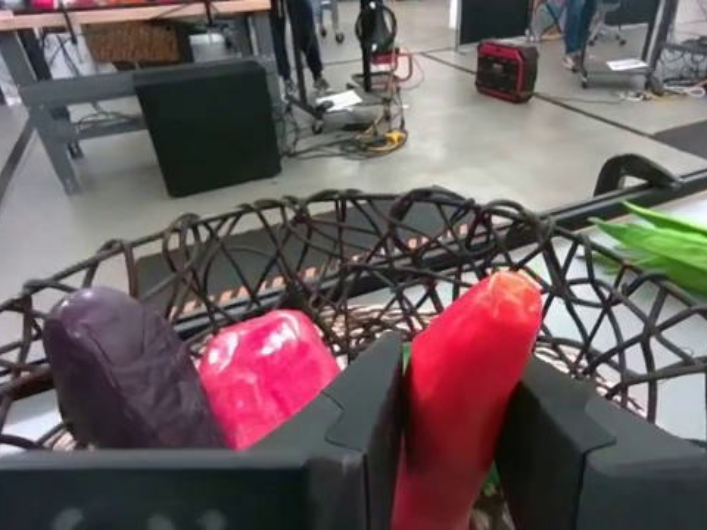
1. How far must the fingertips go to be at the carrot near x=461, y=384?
~30 mm
